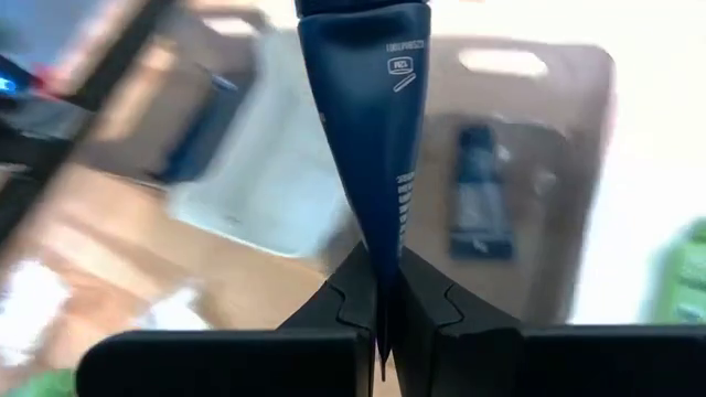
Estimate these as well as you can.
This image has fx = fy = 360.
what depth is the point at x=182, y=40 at It's about 40.8 centimeters away.
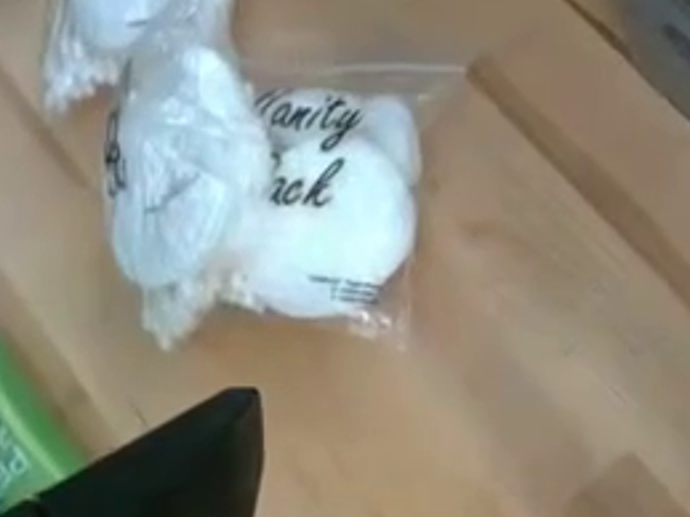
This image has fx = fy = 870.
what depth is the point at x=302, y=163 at It's about 29.5 centimeters away.
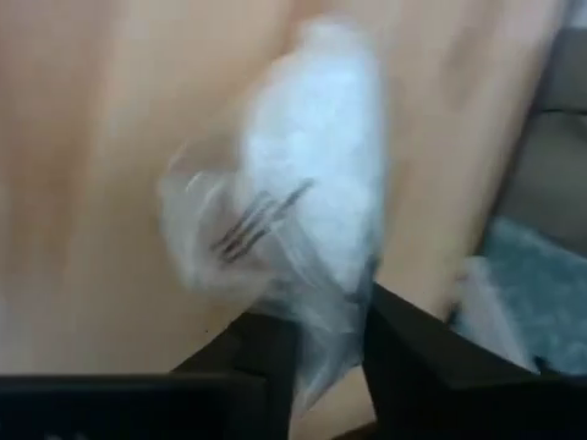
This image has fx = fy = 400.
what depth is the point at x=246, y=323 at It's about 7.6 centimeters away.
